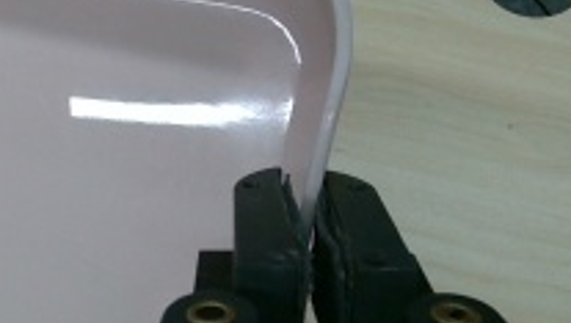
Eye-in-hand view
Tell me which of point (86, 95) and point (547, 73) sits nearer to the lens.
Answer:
point (86, 95)
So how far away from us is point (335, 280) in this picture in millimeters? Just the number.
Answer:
83
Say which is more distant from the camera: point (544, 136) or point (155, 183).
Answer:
point (544, 136)
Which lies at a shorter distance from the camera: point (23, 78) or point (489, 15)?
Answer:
point (23, 78)
